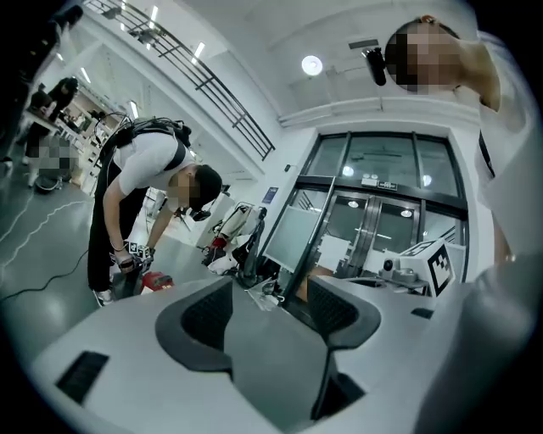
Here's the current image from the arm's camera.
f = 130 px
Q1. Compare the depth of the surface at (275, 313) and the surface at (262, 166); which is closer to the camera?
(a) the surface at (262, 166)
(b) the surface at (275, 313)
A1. (b) the surface at (275, 313)

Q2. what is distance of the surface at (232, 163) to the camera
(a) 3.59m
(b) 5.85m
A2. (a) 3.59m

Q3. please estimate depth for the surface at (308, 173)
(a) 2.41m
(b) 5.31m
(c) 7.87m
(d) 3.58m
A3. (d) 3.58m

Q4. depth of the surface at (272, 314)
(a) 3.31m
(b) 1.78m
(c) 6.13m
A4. (b) 1.78m

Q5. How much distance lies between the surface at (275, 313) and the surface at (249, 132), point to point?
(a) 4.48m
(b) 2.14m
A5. (a) 4.48m

